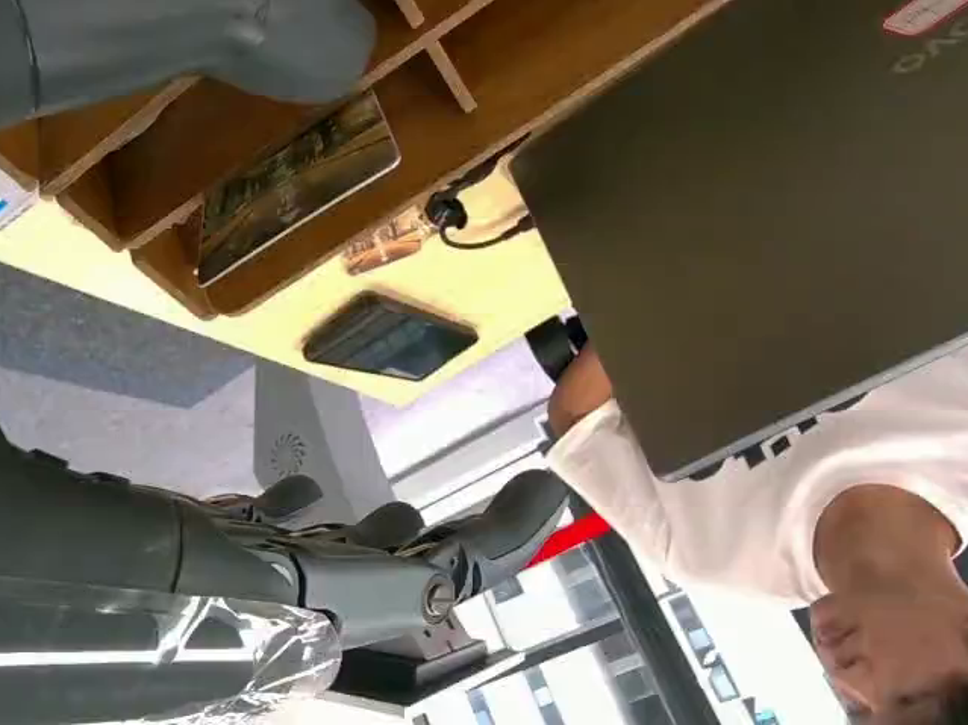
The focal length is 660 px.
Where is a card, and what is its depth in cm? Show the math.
Location: (297, 180)
Endpoints: (201, 241), (387, 124)
Size in the image = √((387 − 201)² + (241 − 124)²) = 220 px
Physical size ≈ 5.3 cm
Distance from the camera = focal length × physical size ÷ size in the image = 660 × 5.3 ÷ 220 = 15.9 cm
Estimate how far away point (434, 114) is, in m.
0.181
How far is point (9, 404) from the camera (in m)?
1.653
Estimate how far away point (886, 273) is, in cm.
20.5
